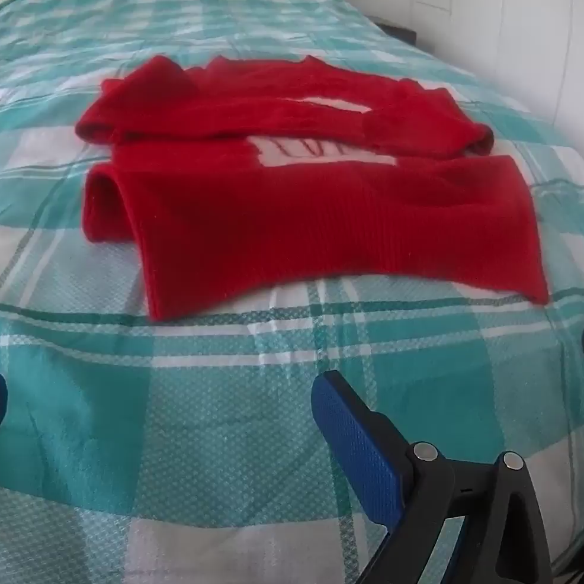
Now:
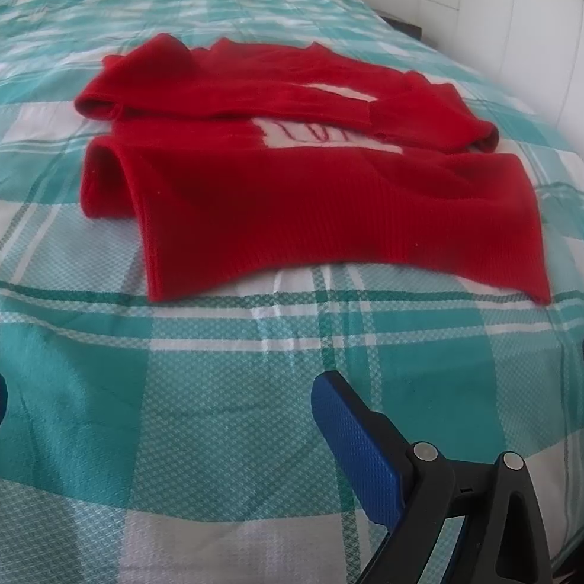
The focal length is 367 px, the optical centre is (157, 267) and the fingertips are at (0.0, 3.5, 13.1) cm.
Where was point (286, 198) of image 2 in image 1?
[280, 216]
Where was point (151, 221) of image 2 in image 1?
[150, 244]
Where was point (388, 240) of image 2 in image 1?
[382, 251]
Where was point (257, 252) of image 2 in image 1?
[253, 269]
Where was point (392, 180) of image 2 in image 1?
[386, 193]
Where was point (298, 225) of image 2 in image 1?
[292, 242]
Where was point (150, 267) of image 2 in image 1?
[150, 288]
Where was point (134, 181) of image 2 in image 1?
[132, 207]
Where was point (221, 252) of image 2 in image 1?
[218, 271]
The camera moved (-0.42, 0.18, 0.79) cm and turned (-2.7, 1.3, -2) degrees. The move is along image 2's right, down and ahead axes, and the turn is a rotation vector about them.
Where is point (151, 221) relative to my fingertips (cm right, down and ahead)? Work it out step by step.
Match in image 1: (150, 244)
Lens distortion: small
Without the rotation = (150, 244) rotated by (2.7, -1.3, 2) degrees = (143, 226)
Disparity in x = 143 − 151 = -8 px, too small to triangulate
Depth by eye ≈ 16.4 cm
Right of the camera = (x − centre x) × depth ÷ focal length = (151 − 157) × 16.4 ÷ 367 = -0.3 cm
Down from the camera = (y − centre y) × depth ÷ focal length = (221 − 267) × 16.4 ÷ 367 = -2.1 cm
Offset = (right, down, depth) − fingertips = (-0.3, -2.1, 16.4) − (0.0, 3.5, 13.1) = (-0.3, -5.6, 3.3) cm
Between the fingers? no
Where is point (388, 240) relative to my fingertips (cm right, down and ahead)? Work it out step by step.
Match in image 1: (382, 251)
Lens distortion: too large to triangulate
Depth by eye ≈ 16.6 cm
Right of the camera ≈ 12.3 cm
Down from the camera ≈ -1.4 cm
Offset = (right, down, depth) − fingertips = (12.3, -1.4, 16.6) − (0.0, 3.5, 13.1) = (12.3, -4.9, 3.5) cm
Between the fingers? no
